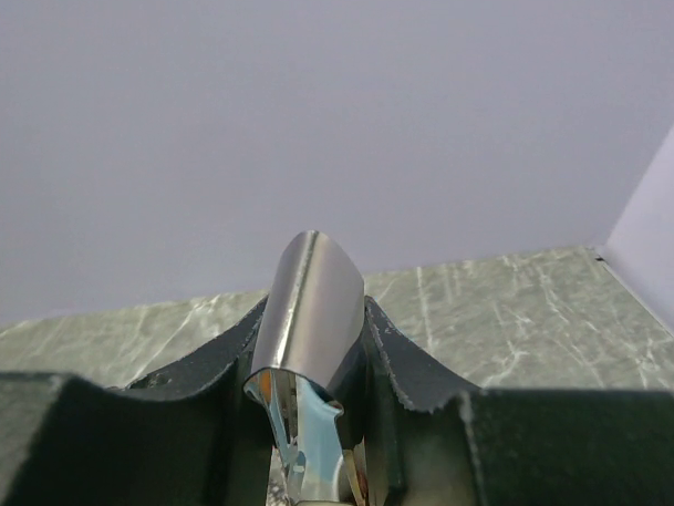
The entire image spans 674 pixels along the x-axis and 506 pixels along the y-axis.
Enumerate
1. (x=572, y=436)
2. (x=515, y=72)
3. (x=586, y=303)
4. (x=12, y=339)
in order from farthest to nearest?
(x=586, y=303), (x=12, y=339), (x=515, y=72), (x=572, y=436)

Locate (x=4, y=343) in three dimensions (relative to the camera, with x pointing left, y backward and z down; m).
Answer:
(0.446, -0.580, 0.122)

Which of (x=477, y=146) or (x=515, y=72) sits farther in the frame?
(x=477, y=146)

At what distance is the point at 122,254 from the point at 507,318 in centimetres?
56.2

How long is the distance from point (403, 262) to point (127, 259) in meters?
0.42

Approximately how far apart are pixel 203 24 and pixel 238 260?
1.041ft

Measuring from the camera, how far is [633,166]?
690mm

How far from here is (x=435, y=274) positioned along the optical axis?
0.72 metres

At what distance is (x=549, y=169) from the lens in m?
0.66

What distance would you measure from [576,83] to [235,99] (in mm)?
442

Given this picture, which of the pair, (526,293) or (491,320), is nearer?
(491,320)

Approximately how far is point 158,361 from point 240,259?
176 millimetres

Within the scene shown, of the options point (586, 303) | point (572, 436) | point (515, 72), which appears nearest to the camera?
point (572, 436)

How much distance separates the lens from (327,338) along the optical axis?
0.10 metres

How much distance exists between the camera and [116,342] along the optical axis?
58.9cm

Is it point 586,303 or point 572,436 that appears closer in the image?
point 572,436

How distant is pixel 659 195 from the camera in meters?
0.69

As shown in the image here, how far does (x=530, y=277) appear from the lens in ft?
2.37

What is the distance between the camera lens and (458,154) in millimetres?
601

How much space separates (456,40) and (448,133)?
11.8 cm

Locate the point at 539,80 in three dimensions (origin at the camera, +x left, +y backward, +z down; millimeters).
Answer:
(-262, -552, -223)

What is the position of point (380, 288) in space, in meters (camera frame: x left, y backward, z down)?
(-0.068, -0.687, 0.056)

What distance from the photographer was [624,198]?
73.7 centimetres
